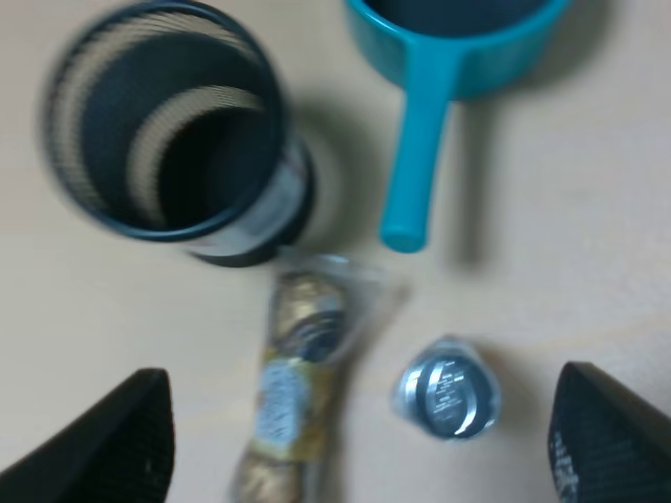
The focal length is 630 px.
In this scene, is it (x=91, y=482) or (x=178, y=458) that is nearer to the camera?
(x=91, y=482)

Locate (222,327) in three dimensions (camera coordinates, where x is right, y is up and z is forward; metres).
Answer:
(-0.055, -0.034, 0.299)

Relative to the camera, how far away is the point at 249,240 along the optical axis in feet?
0.875

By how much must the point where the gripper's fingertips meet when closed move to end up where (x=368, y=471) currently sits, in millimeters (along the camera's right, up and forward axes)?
(9, -64, 153)

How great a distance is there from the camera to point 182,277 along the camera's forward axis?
0.304m

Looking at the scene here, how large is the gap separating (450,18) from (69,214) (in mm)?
217

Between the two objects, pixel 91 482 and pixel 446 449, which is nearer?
pixel 91 482

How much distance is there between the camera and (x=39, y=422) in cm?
29.0

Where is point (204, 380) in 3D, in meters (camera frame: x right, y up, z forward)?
(-0.062, -0.058, 0.293)

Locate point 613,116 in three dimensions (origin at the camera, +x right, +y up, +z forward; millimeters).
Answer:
(129, 65, 303)

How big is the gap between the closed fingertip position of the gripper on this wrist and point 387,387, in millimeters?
164

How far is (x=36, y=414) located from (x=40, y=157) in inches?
5.07

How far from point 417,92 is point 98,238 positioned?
0.170 m

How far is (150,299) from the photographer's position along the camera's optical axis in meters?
0.302

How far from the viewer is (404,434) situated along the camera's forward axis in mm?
279

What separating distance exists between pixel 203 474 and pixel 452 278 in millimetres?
143

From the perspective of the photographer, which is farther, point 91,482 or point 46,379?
point 46,379

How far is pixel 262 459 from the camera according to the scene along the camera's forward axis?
27.0 centimetres

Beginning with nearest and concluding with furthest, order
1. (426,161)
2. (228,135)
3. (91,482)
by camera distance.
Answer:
1. (91,482)
2. (426,161)
3. (228,135)

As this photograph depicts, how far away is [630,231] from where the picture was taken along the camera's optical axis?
28.9 centimetres

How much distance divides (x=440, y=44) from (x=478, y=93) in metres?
0.054

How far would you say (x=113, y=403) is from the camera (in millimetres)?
104

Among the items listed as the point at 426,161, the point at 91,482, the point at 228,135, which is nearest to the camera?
the point at 91,482

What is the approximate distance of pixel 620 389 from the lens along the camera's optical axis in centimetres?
10.8

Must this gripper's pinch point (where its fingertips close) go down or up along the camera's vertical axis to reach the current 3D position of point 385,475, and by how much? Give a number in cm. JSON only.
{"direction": "down", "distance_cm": 6.5}

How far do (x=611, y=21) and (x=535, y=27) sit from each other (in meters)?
0.073

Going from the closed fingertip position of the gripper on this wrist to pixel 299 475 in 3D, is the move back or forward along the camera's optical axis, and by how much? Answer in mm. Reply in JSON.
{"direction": "forward", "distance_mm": 149}
